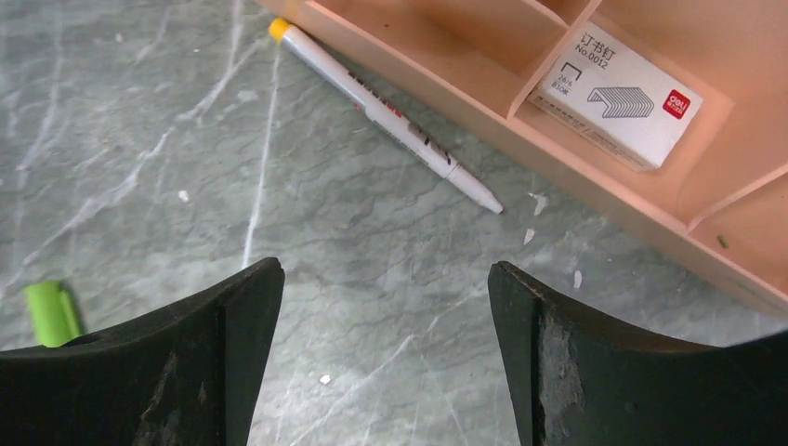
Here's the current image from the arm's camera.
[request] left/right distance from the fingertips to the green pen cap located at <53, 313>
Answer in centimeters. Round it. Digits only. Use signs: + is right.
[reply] -15
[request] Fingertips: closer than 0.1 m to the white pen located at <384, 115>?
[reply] yes
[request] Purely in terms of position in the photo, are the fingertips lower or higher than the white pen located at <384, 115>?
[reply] lower
